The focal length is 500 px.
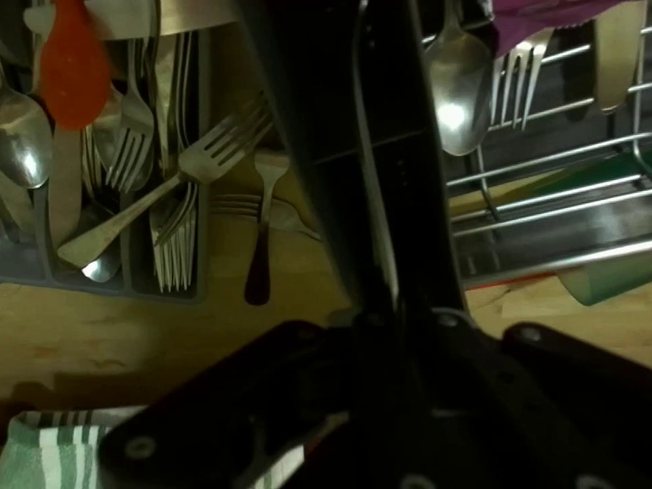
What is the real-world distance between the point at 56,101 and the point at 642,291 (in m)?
0.457

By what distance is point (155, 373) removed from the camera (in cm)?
51.9

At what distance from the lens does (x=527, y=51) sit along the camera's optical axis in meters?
0.256

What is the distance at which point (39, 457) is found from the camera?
1.154ft

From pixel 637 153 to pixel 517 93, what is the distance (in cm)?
9.5

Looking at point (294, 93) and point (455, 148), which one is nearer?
point (294, 93)

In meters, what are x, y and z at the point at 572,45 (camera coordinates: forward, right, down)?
(0.273, 0.129, -0.104)

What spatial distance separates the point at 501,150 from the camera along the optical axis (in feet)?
1.037

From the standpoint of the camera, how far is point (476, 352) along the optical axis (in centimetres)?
11.0

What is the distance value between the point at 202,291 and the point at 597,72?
0.980 ft

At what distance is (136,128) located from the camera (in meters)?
0.317

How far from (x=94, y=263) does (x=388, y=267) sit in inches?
11.60

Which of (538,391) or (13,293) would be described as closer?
(538,391)

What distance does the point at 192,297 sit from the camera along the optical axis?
392mm

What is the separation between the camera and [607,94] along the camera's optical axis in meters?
0.282

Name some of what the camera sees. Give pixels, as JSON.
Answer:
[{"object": "thin silver utensil", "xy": [373, 176]}]

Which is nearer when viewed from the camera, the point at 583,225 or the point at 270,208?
the point at 583,225

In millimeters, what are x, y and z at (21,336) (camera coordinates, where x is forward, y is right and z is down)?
(485, -310, 94)
